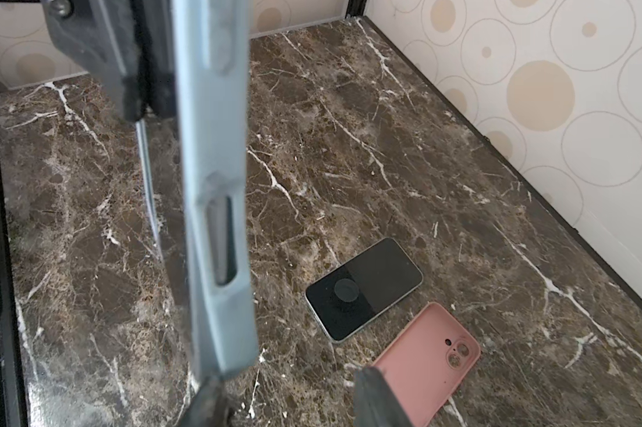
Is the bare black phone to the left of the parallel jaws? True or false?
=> False
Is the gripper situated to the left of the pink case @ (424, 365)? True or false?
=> True
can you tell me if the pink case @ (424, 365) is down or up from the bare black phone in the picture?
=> Down
